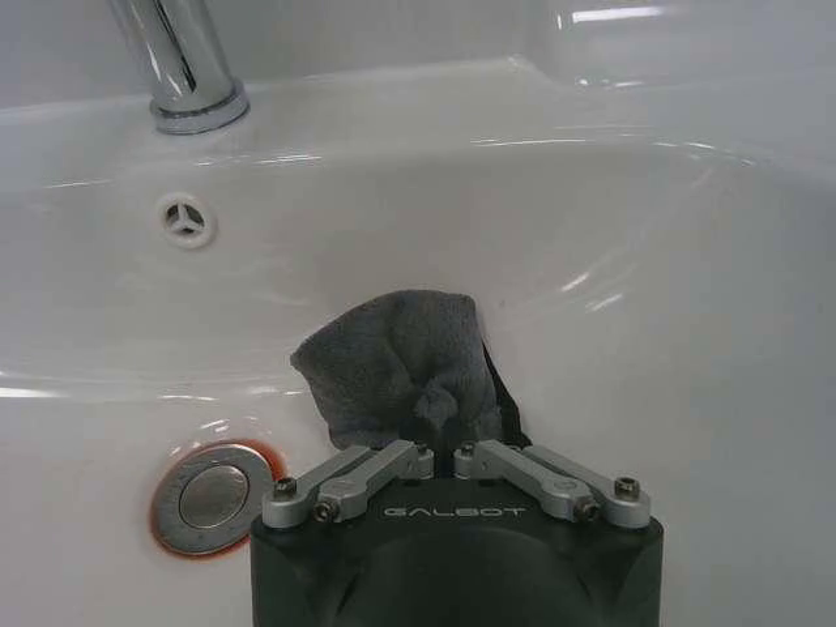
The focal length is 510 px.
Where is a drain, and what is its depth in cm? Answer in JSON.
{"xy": [190, 225], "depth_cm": 23.7}
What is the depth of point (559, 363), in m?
0.25
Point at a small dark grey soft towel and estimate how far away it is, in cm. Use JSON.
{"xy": [399, 369], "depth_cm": 22.3}
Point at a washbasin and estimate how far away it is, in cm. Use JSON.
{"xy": [608, 358], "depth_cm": 24.4}
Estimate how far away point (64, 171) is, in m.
0.24
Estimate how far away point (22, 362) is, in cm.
27.1
